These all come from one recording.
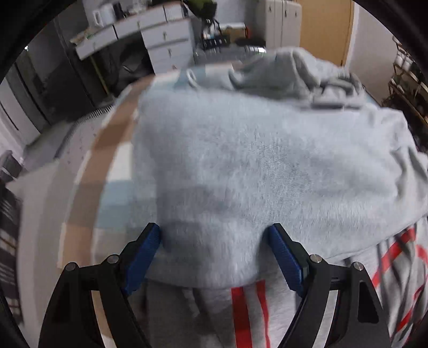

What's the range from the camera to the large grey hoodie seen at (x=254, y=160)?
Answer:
5.2 inches
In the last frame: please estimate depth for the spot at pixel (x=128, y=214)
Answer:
4.9 inches
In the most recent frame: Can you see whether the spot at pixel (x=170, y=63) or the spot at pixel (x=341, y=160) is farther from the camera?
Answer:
the spot at pixel (x=170, y=63)
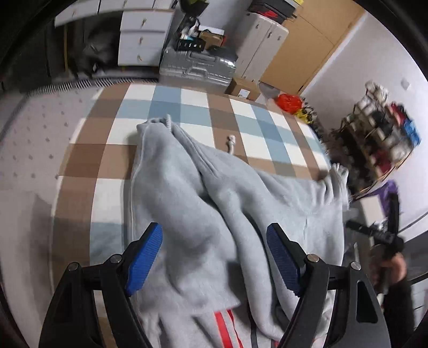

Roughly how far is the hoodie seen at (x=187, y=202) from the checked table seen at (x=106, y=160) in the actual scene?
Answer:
5.0 inches
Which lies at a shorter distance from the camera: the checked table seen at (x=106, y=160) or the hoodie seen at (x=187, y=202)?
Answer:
the hoodie
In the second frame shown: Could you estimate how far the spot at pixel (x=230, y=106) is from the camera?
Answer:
13.2 inches
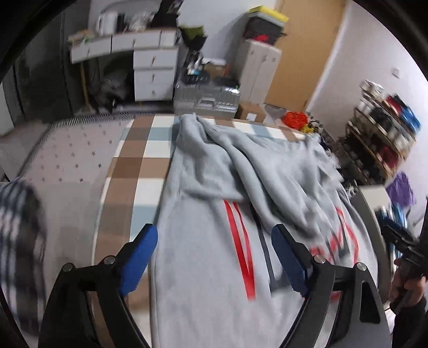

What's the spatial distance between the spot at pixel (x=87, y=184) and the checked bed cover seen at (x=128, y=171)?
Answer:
23.6 inches
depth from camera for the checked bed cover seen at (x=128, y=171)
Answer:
10.0 inches
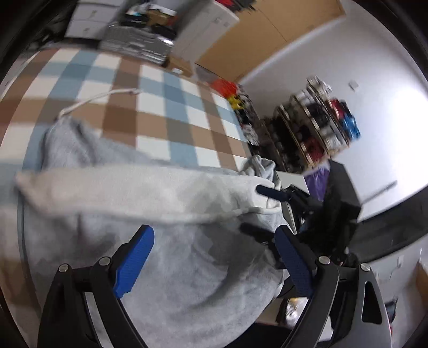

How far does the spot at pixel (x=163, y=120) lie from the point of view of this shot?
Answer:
10.9 inches
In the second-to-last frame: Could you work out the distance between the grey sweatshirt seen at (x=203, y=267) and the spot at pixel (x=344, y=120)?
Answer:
71.0 inches
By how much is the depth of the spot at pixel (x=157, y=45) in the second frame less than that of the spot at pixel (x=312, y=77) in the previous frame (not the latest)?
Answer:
28.5 inches
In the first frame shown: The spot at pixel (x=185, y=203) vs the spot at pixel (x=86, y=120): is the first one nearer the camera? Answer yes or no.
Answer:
yes
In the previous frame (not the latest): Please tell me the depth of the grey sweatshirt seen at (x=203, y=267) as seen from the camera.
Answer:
7.5 inches
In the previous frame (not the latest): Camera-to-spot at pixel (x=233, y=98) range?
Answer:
37.5 inches
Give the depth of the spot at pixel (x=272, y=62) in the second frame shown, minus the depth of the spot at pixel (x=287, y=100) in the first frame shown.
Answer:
41.9 inches
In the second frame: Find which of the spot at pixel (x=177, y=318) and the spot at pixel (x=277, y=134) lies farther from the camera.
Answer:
the spot at pixel (x=277, y=134)
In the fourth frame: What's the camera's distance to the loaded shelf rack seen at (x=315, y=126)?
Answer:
41.3 inches
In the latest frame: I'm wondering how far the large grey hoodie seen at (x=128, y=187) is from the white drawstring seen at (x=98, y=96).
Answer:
7.3 inches
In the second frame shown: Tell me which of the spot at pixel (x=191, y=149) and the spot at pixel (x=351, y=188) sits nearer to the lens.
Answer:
the spot at pixel (x=191, y=149)
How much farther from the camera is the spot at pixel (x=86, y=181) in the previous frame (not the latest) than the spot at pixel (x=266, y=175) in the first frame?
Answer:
20.0 inches
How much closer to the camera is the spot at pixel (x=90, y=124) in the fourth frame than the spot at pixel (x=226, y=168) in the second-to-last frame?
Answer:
3.7 inches
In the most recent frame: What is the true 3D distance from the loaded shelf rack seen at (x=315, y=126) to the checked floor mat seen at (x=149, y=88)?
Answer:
48.6 inches
